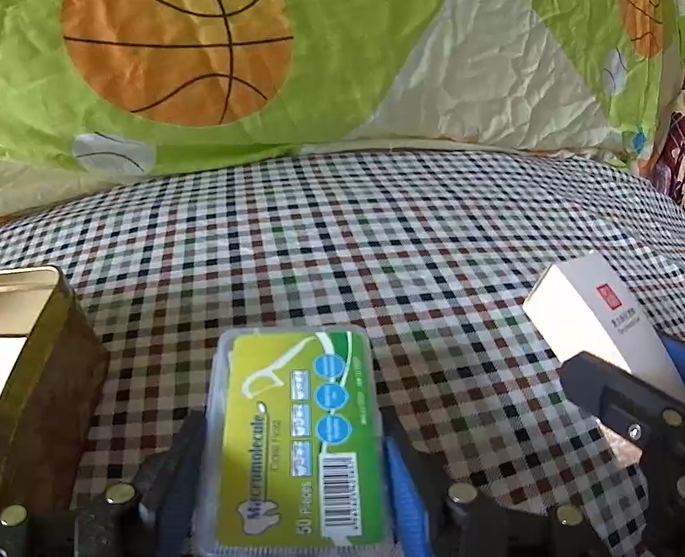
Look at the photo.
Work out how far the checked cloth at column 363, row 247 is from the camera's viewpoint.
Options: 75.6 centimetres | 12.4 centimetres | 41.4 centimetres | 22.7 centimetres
22.7 centimetres
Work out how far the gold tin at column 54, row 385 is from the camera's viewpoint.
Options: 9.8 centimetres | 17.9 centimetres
9.8 centimetres
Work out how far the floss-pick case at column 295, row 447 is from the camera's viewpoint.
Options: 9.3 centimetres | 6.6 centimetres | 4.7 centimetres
9.3 centimetres
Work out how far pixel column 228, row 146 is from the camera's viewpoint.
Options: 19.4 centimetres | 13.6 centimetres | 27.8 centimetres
27.8 centimetres
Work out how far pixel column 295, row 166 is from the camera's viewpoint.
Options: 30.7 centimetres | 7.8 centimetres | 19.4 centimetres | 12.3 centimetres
30.7 centimetres
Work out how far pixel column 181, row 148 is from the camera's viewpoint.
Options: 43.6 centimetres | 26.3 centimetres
26.3 centimetres
